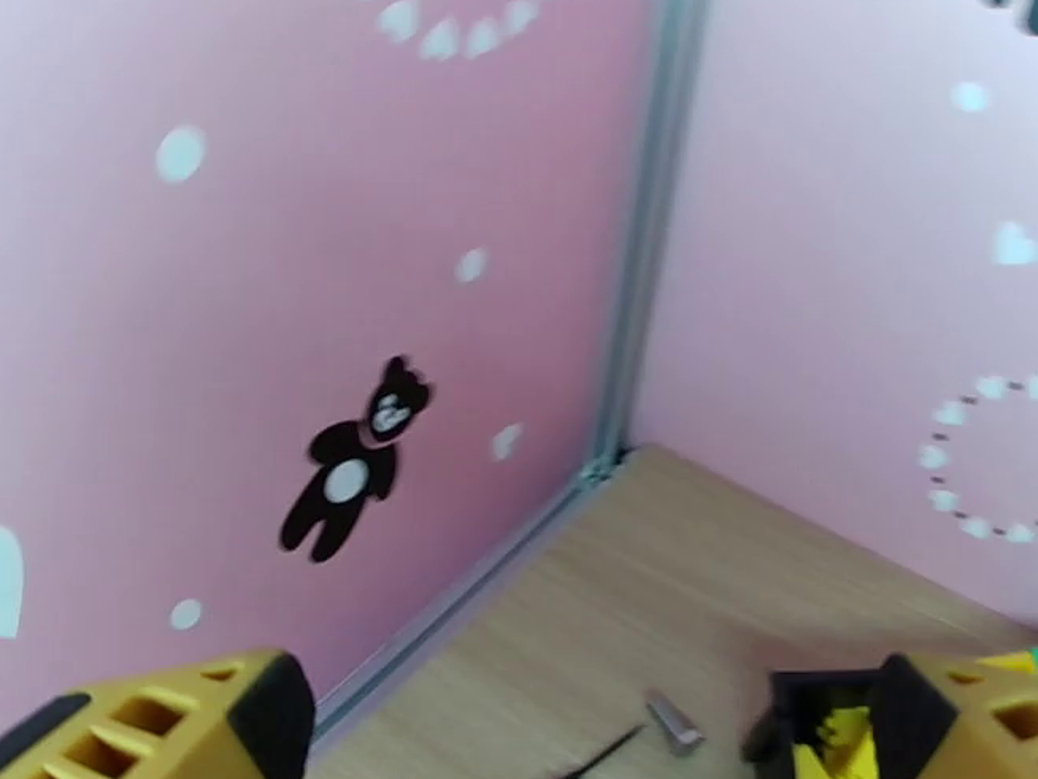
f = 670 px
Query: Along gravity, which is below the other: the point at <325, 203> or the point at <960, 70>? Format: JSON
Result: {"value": "point at <325, 203>"}
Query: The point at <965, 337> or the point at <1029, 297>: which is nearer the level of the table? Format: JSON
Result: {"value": "point at <965, 337>"}
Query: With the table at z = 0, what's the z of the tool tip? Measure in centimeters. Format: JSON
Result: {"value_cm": 36.4}
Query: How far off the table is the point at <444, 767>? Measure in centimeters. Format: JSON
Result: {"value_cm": 0.0}
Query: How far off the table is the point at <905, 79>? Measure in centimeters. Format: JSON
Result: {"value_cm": 41.6}
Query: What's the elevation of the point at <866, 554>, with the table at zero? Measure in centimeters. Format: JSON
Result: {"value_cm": 0.0}
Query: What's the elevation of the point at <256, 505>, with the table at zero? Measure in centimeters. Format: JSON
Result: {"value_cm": 17.9}
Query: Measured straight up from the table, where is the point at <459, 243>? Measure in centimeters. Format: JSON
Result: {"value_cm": 27.6}
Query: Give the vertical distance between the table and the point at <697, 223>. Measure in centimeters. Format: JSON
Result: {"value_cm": 24.2}
